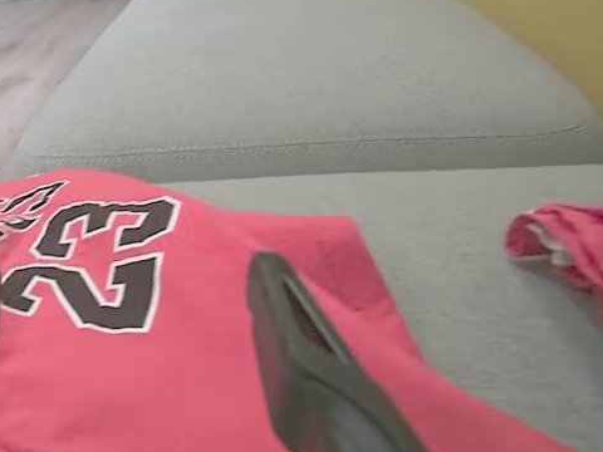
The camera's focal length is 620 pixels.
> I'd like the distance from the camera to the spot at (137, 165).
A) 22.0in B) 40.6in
A
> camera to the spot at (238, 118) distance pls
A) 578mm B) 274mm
A
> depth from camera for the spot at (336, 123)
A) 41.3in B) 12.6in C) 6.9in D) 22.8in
D
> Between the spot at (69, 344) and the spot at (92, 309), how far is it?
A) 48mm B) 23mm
B
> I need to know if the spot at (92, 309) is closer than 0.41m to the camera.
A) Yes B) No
A
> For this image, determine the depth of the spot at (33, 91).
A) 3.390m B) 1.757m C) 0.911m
B
